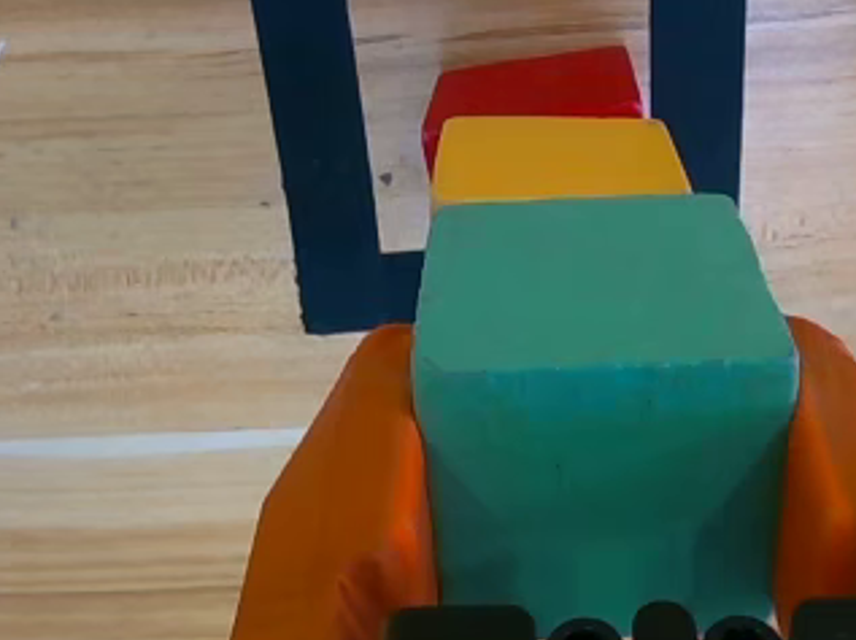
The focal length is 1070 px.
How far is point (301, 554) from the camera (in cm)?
9.7
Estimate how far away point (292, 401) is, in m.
0.26
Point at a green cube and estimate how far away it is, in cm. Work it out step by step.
Pixel: (598, 360)
Edges: (420, 423), (793, 405)
Size in the image = √((793 − 420)² + (423 − 405)²) = 373 px
Actual size ≈ 3.9 cm
Distance from the camera = focal length × actual size / size in the image = 1070 × 3.9 / 373 = 11.2 cm
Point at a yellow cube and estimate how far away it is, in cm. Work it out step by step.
Pixel: (563, 157)
Edges: (433, 167), (672, 146)
Size in the image = √((672 − 433)² + (167 − 146)²) = 240 px
Actual size ≈ 3.8 cm
Distance from the camera = focal length × actual size / size in the image = 1070 × 3.8 / 240 = 16.9 cm
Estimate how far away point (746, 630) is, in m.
0.08
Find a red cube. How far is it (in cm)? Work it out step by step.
Pixel: (530, 82)
Edges: (422, 128), (632, 69)
Size in the image = √((632 − 422)² + (128 − 69)²) = 218 px
Actual size ≈ 4.5 cm
Distance from the camera = focal length × actual size / size in the image = 1070 × 4.5 / 218 = 22.1 cm
